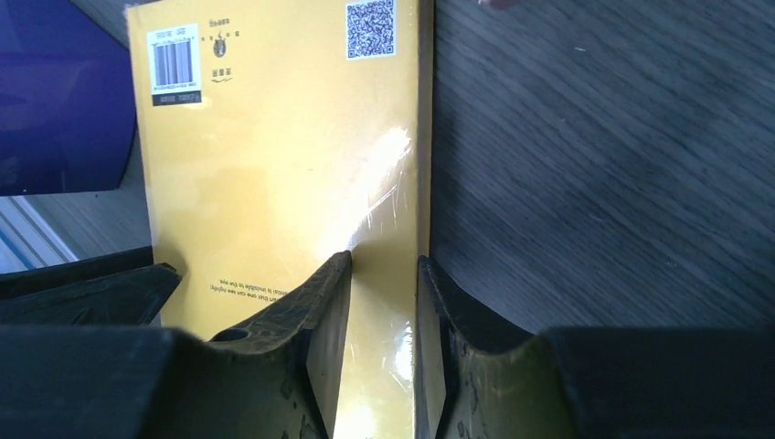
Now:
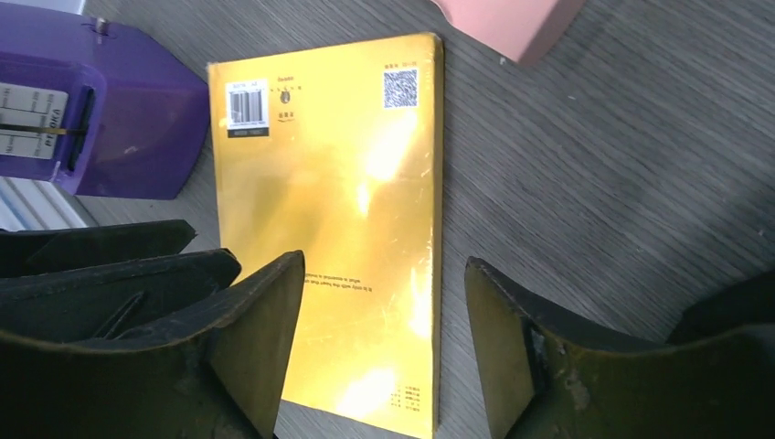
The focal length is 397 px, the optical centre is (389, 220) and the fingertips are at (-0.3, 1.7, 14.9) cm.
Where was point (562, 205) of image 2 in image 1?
[565, 202]
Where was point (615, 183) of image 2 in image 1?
[640, 172]
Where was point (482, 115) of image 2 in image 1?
[456, 80]
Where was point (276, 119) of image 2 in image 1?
[209, 79]
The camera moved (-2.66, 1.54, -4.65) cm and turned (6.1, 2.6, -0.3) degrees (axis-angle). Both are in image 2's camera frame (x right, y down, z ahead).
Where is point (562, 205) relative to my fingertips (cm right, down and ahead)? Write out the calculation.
Match in image 1: (565, 202)
Lens distortion: small
Without the rotation = (565, 202) rotated by (-6.1, -2.6, 0.3) degrees = (544, 245)
Disparity in y = 245 − 205 = 40 px
Pixels from centre = 245 − 220 = 25 px
Depth = (focal length × move down − pixels from centre × move ahead) / disparity = (397 × 1.54 − 25 × (-4.65)) / 40 = (611.38 − (-116.25)) / 40 = 727.63 / 40 = 18.2 cm
Right of the camera = (x − centre x) × depth / focal length = (562 − 389) × 18.2 / 397 = 7.9 cm
Down from the camera = (y − centre y) × depth / focal length = (205 − 220) × 18.2 / 397 = -0.7 cm
Offset = (right, down, depth) − fingertips = (7.9, -0.7, 18.2) − (-0.3, 1.7, 14.9) = (8.2, -2.4, 3.3) cm
Between the fingers? no
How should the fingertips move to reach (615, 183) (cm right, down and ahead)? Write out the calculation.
Match in image 1: (640, 172)
Lens distortion: small
Without the rotation = (640, 172) rotated by (-6.1, -2.6, 0.3) degrees = (614, 216)
Disparity in y = 216 − 183 = 33 px
Pixels from centre = 216 − 220 = -4 px
Depth = (focal length × move down − pixels from centre × move ahead) / disparity = (397 × 1.54 − (-4) × (-4.65)) / 33 = (611.38 − 18.6) / 33 = 592.78 / 33 = 18.0 cm
Right of the camera = (x − centre x) × depth / focal length = (615 − 389) × 18.0 / 397 = 10.2 cm
Down from the camera = (y − centre y) × depth / focal length = (183 − 220) × 18.0 / 397 = -1.7 cm
Offset = (right, down, depth) − fingertips = (10.2, -1.7, 18.0) − (-0.3, 1.7, 14.9) = (10.5, -3.4, 3.1) cm
Between the fingers? no
